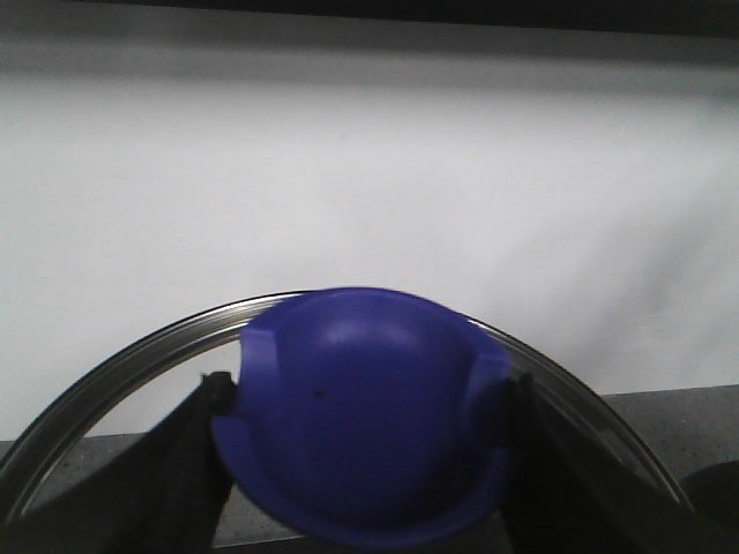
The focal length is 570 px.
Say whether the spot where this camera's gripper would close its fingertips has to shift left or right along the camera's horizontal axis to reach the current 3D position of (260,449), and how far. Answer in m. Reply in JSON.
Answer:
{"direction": "left", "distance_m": 0.018}

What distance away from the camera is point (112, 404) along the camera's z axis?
159mm

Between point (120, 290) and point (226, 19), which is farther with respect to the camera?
point (120, 290)

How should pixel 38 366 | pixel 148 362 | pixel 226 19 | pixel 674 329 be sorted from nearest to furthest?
pixel 148 362, pixel 226 19, pixel 38 366, pixel 674 329

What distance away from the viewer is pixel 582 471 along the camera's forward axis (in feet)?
0.26

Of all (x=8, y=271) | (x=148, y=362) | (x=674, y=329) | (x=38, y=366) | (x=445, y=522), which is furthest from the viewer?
(x=674, y=329)

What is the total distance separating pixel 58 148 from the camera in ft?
1.01

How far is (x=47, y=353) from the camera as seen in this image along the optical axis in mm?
372

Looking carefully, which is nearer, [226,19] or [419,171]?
[226,19]

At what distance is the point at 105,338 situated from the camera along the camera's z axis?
37.4 cm

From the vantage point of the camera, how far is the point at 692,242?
0.43 metres

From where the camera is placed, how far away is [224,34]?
296 mm

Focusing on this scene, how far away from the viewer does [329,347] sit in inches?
4.70

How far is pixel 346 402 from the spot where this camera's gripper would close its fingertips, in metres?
0.007

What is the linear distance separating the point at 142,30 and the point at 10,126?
0.09 m

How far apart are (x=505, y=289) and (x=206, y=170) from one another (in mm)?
224

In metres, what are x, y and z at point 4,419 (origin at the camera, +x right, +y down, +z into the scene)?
(-0.250, 0.113, 0.393)

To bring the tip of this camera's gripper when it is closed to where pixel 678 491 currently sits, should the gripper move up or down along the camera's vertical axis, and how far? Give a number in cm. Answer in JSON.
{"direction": "down", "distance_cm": 3.3}

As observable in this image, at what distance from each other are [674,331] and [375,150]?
30.3 centimetres

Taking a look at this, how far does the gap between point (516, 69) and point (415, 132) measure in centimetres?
6.9

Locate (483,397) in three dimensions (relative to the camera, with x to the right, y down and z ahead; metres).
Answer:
(0.021, 0.027, 0.107)

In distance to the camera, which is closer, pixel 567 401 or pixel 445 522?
pixel 445 522

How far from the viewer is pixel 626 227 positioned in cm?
40.8

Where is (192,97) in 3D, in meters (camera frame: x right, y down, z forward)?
(-0.096, -0.084, 0.308)

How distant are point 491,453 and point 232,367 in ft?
1.08

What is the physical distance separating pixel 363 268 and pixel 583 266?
0.16 meters

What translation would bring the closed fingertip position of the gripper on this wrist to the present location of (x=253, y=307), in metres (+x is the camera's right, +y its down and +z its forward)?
(-0.038, -0.016, 0.069)
